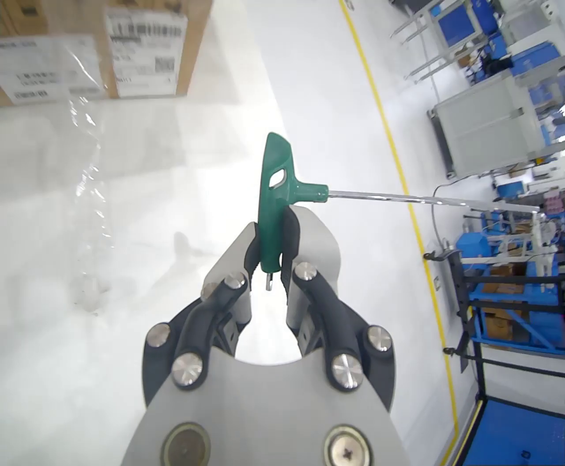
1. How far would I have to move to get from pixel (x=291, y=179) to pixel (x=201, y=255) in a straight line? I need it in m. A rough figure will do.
0.23
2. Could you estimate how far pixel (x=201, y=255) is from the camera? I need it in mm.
307
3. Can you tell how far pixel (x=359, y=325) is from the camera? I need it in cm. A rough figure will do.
7
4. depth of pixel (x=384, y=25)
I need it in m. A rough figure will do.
2.31
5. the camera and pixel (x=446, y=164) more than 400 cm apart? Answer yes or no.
No
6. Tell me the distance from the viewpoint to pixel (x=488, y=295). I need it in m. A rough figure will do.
1.98
